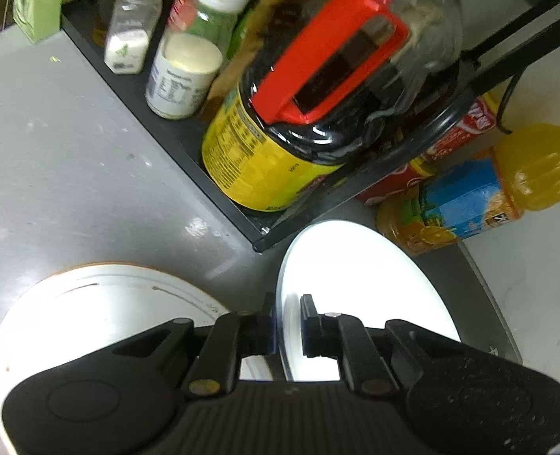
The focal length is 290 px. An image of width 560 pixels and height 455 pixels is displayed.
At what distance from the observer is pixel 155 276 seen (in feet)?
0.549

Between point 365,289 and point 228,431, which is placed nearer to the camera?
point 228,431

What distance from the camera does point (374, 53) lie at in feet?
0.389

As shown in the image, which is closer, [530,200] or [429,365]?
[429,365]

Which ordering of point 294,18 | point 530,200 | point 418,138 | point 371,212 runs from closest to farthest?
point 418,138, point 294,18, point 530,200, point 371,212

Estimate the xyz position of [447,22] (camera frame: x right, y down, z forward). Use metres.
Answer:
(0.084, -0.105, 0.102)

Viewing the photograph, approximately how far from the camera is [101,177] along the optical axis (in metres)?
0.194

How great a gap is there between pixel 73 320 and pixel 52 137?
148mm

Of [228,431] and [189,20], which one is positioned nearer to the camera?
[228,431]

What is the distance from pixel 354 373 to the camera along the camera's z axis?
0.064 metres

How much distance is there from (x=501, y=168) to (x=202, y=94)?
26.5 cm

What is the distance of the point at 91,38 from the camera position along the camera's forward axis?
0.657ft

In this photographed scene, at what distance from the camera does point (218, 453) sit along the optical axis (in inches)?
1.56

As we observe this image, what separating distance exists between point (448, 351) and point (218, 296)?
0.174 m

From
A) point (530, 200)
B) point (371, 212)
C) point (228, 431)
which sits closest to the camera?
point (228, 431)

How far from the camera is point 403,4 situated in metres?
0.094

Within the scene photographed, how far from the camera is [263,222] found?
0.746 feet

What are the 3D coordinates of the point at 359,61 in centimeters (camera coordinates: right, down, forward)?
(3.9, -8.4, 12.6)

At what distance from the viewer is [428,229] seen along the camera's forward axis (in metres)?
0.272

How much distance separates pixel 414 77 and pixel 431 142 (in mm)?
44

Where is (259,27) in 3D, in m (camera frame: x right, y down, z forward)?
(-0.015, -0.140, 0.169)

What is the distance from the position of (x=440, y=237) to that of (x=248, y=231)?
19.5 cm

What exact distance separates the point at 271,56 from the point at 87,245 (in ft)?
0.572
